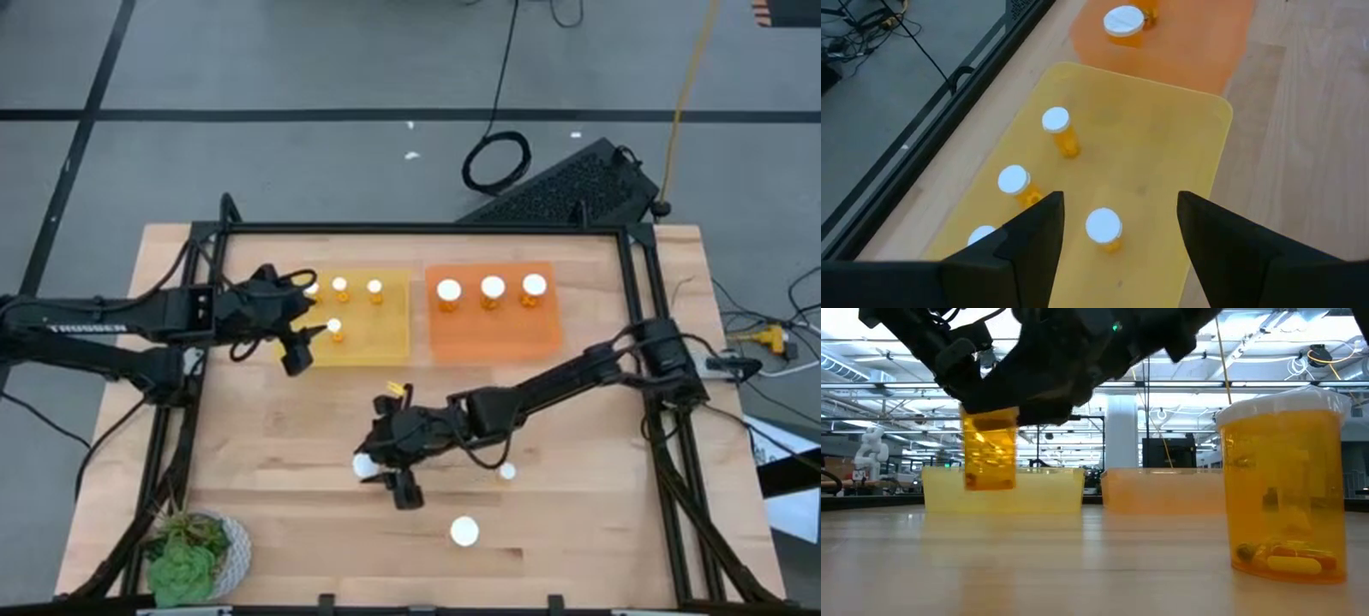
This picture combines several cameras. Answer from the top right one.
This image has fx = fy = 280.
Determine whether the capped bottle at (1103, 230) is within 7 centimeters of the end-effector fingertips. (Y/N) N
